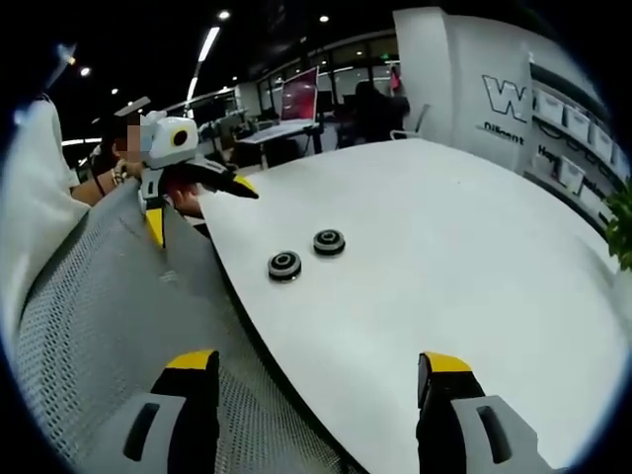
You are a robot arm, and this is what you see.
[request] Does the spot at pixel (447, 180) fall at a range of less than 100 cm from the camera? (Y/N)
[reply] Y.
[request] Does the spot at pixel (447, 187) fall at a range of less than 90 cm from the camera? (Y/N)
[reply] Y.
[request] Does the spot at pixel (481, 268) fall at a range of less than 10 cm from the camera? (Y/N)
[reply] N.
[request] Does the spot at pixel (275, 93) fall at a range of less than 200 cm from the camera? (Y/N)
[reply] N.
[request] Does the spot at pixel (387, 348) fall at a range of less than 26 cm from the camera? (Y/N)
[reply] Y.
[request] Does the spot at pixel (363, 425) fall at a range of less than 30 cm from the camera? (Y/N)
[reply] Y.
